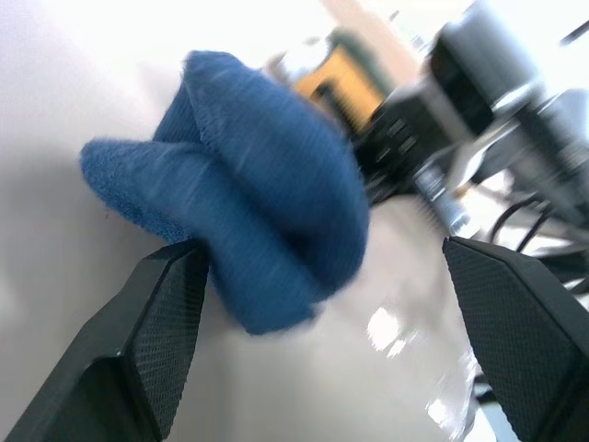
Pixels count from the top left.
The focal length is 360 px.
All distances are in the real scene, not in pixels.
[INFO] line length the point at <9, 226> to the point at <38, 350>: 3.5cm.
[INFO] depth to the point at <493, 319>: 7.8cm.
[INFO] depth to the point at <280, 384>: 12.6cm.
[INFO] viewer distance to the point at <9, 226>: 9.8cm.
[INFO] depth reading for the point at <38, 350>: 9.0cm.
